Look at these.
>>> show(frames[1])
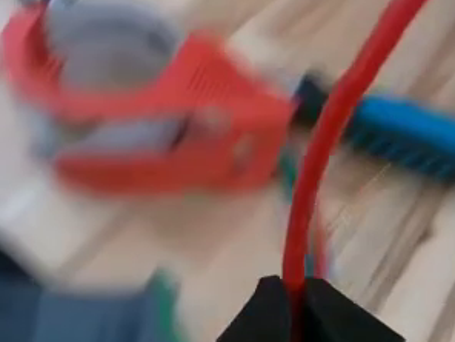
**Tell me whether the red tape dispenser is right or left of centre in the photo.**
left

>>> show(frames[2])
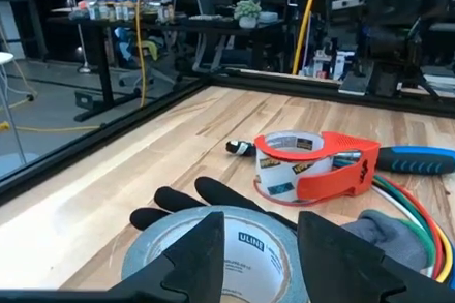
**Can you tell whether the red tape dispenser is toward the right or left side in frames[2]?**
right

